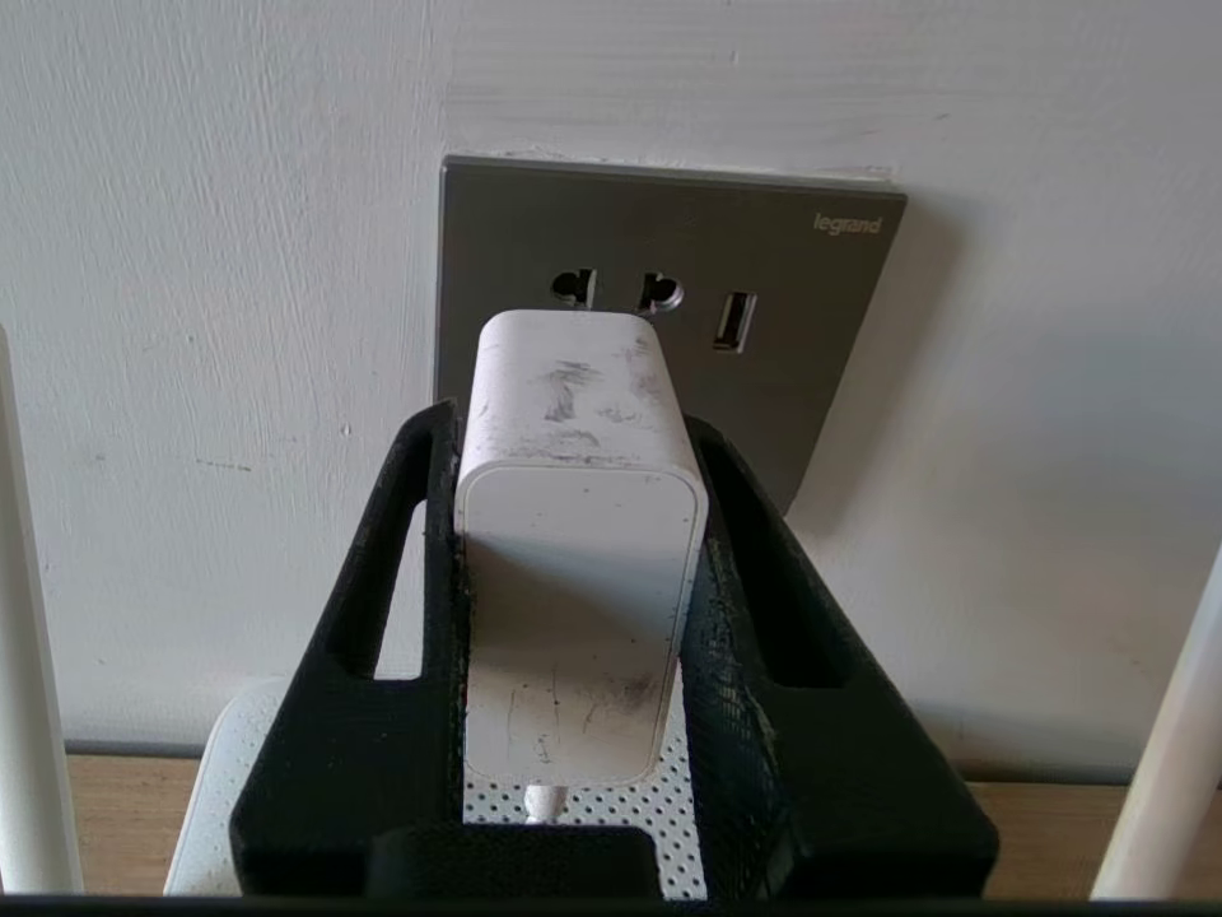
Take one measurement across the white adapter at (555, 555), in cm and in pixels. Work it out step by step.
Physical size ≈ 2.8 cm
Edge pixels: (465, 555), (699, 555)
Apparent size = 699 - 465 = 234 px
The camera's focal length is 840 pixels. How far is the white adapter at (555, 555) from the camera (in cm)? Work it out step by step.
Depth = focal length × physical size / apparent size = 840 × 2.8 / 234 = 10.1 cm
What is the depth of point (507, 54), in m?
0.15
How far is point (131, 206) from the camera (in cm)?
16.7
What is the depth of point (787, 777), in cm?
7.0
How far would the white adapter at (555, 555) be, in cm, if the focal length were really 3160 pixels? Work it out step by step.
Depth = focal length × physical size / apparent size = 3160 × 2.8 / 234 = 37.8 cm
